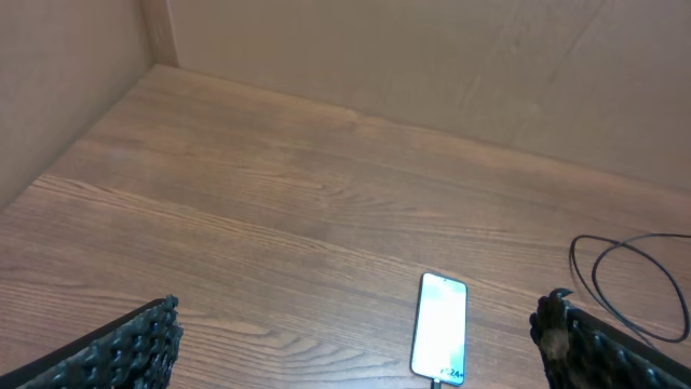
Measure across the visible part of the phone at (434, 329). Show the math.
Actual size ≈ 7.7 cm
Opposite edges: (416, 329), (465, 329)
Size in the image = 465 - 416 = 49 px
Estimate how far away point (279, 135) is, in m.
0.741
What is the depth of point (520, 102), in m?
0.752
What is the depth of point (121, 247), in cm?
53.2
